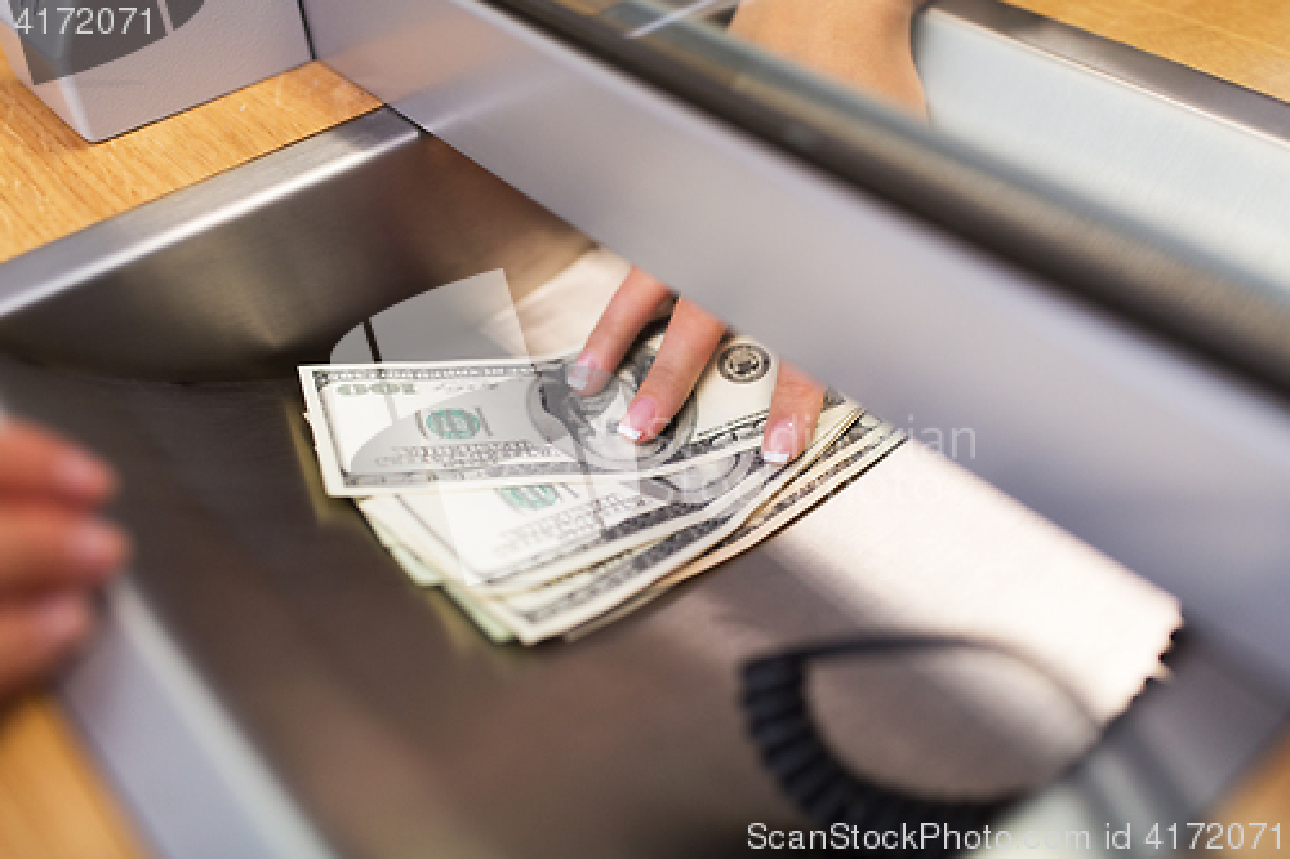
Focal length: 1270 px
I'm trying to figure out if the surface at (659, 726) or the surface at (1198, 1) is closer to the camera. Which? The surface at (659, 726).
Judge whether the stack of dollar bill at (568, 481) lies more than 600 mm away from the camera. Nope.
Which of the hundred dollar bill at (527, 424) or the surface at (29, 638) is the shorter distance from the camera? The surface at (29, 638).
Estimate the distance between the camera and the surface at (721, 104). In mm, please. 270 mm.
